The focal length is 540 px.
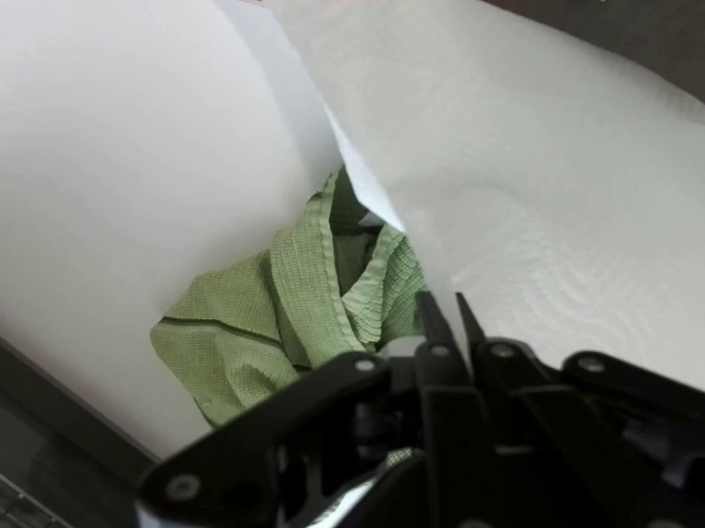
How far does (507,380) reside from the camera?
4.56 inches

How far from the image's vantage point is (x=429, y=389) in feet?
0.344

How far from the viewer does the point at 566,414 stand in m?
0.097

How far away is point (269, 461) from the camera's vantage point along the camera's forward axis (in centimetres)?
9.1

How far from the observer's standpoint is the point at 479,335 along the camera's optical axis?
0.455ft

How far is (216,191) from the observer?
0.333 metres

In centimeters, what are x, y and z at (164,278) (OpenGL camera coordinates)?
(-12.6, -1.0, -35.9)

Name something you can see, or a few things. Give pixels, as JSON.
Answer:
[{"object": "sheet", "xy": [606, 221]}]

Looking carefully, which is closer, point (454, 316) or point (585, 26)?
point (454, 316)

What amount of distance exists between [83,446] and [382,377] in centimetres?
32.8

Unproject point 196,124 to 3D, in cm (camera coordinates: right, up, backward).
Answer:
(-9.3, 8.3, -32.0)

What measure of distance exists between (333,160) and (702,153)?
197 mm

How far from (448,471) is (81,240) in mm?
340

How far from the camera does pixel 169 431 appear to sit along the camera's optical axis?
0.401 m

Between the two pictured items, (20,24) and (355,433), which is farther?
(20,24)

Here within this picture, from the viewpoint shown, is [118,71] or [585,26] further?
[585,26]

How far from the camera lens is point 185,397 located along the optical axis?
388 millimetres

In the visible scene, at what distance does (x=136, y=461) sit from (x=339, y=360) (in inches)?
12.85
